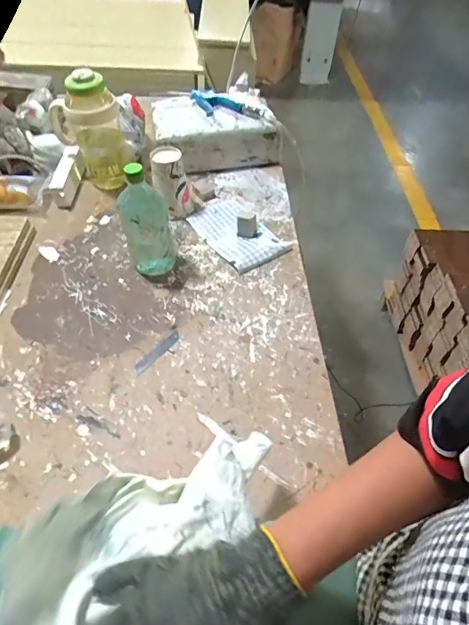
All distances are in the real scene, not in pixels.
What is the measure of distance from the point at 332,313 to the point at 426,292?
618 millimetres

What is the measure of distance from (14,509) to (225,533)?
0.323m

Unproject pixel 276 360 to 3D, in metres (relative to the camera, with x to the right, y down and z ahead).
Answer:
(0.068, 0.078, 0.717)

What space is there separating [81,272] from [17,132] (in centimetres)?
44.2

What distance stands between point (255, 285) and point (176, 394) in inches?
10.62

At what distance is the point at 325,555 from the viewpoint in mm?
348

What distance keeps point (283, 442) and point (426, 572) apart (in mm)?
359

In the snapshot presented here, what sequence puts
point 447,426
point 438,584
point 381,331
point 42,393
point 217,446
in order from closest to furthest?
point 438,584 → point 447,426 → point 217,446 → point 42,393 → point 381,331

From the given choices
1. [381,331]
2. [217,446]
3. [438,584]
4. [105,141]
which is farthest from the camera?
[381,331]

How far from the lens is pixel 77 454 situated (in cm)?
62.4

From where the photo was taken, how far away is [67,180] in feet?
3.359

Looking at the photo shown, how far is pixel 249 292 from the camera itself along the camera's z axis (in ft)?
2.708

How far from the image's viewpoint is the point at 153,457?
2.028ft

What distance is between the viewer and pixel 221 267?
874 millimetres

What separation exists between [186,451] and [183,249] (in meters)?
0.442

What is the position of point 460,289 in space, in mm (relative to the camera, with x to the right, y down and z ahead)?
(679, -69, 1319)

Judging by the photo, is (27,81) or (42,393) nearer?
(42,393)

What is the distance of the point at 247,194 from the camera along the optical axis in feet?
3.438

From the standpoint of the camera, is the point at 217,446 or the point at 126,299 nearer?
the point at 217,446

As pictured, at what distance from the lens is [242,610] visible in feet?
1.065

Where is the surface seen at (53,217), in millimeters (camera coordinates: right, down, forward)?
(-398, -208, 996)

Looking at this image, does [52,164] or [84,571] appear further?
[52,164]

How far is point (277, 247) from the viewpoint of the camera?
0.891 metres
